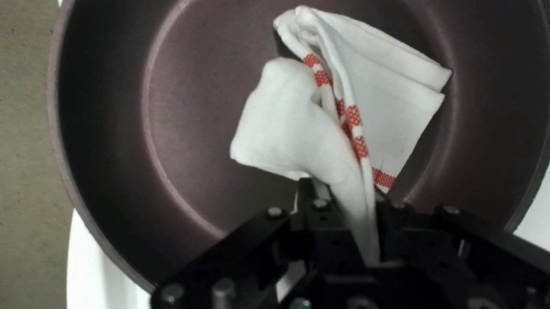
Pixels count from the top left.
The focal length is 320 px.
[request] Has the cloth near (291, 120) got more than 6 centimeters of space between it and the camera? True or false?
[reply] true
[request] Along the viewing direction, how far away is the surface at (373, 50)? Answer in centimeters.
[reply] 21.1
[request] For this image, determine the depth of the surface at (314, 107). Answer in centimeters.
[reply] 14.8
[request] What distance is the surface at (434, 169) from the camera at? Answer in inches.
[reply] 9.4
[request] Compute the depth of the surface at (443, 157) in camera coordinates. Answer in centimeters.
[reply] 23.7
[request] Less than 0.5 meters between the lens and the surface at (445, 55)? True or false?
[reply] true
